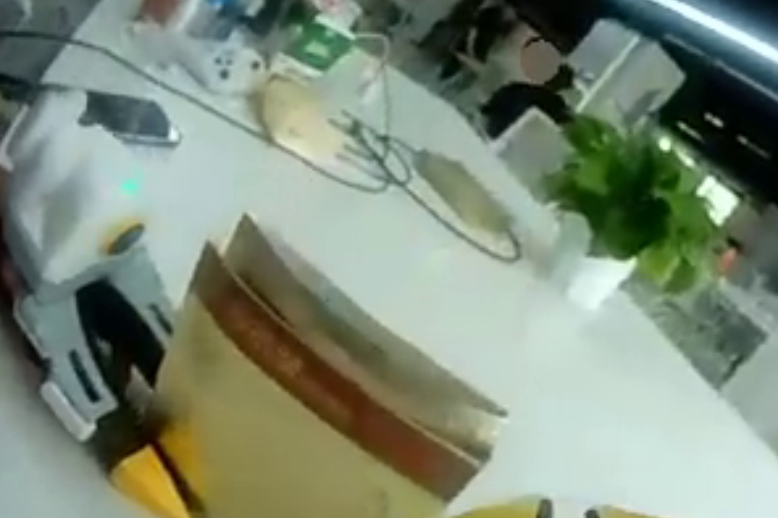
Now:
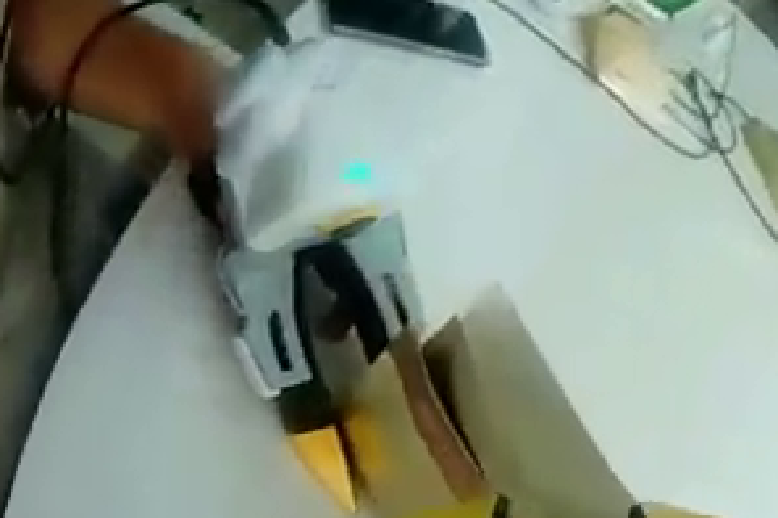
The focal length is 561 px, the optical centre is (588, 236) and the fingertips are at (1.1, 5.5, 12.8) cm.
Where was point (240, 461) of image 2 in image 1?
[75, 508]
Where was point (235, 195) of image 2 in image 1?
[27, 235]
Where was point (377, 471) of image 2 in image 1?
[202, 483]
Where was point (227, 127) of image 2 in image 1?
[19, 167]
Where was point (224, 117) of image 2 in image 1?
[16, 156]
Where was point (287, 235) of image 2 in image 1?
[77, 257]
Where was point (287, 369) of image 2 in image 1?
[96, 400]
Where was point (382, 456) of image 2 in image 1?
[201, 464]
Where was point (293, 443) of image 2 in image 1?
[115, 478]
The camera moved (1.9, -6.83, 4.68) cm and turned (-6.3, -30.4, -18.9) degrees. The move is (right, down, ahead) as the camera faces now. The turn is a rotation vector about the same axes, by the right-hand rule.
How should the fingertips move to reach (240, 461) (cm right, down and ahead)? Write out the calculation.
In image 1: (75, 508)
Lens distortion: too large to triangulate
Depth ≈ 20.9 cm
Right of the camera ≈ -16.2 cm
Down from the camera ≈ 10.5 cm
From the fingertips = (right, down, depth) − fingertips = (-16.2, 10.5, 20.9) − (1.1, 5.5, 12.8) = (-17.3, 5.0, 8.1) cm
Between the fingers? no
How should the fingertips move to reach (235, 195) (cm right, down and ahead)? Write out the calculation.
In image 1: (27, 235)
Lens distortion: too large to triangulate
Depth ≈ 18.5 cm
Right of the camera ≈ -13.6 cm
Down from the camera ≈ -1.6 cm
From the fingertips = (right, down, depth) − fingertips = (-13.6, -1.6, 18.5) − (1.1, 5.5, 12.8) = (-14.7, -7.1, 5.7) cm
Between the fingers? no
